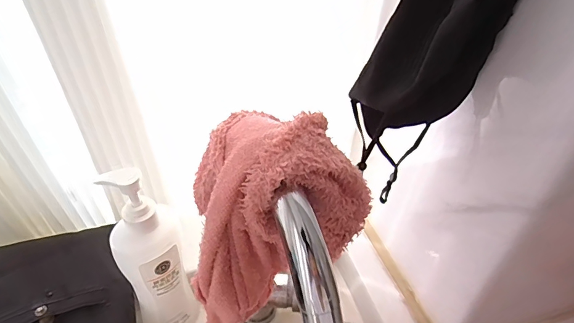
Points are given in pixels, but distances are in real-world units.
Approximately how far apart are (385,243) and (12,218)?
1.504 ft

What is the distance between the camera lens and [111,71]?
0.366 meters

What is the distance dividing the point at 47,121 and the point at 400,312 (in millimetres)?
425

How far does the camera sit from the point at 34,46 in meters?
0.339

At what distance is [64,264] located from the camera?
406 mm

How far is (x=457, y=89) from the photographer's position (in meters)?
0.312

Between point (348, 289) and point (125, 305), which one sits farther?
point (348, 289)

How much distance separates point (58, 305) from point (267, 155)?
1.039 ft

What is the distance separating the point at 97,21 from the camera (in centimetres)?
33.1

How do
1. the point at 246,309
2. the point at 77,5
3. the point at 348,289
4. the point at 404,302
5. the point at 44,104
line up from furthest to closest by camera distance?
the point at 348,289, the point at 404,302, the point at 44,104, the point at 77,5, the point at 246,309

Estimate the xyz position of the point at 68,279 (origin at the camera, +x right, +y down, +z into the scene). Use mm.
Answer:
(-228, 123, 403)

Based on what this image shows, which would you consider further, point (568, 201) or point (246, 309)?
point (568, 201)

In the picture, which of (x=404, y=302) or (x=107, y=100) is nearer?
(x=107, y=100)

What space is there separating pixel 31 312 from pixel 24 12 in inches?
11.18

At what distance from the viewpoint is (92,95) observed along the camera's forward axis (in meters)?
0.375

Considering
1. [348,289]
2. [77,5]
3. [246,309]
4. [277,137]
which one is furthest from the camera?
[348,289]

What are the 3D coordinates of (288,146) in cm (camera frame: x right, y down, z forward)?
(0.0, -0.8, 21.6)

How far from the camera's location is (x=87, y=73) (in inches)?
14.14

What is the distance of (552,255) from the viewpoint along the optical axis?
43.0 centimetres

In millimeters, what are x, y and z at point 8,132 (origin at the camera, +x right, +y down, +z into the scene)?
(-275, -29, 374)

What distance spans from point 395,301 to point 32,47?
449 millimetres

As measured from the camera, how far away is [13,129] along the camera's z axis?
375 mm

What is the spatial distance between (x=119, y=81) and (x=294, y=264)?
0.875 feet
